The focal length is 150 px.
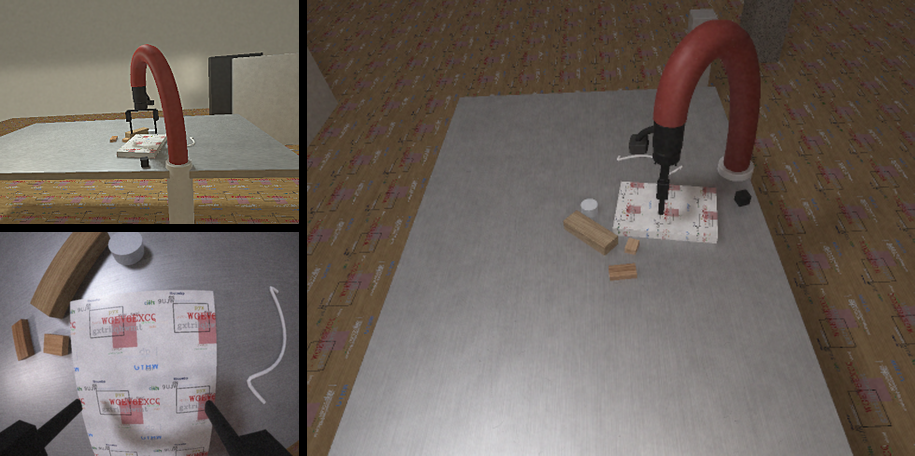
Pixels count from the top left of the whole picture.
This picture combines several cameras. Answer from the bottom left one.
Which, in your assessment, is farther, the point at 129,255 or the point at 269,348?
the point at 269,348

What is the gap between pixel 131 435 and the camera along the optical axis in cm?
15.6

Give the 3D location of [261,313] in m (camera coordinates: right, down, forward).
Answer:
(0.154, -0.047, 0.166)

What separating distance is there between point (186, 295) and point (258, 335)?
11.7 centimetres

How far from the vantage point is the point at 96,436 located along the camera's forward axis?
158mm

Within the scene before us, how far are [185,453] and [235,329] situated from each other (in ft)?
0.57

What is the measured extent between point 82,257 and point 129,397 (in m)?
0.17

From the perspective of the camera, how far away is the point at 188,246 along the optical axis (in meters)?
0.17

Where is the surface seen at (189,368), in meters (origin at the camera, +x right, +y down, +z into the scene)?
(0.041, 0.025, 0.150)

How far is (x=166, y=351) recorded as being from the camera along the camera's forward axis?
0.493 feet

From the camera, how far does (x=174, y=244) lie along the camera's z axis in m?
0.17

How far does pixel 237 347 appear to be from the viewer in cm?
16.9

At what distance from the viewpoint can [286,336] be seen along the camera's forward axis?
0.16 metres

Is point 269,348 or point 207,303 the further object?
point 269,348

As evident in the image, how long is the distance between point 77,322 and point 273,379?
0.28m

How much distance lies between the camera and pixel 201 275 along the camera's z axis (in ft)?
0.55
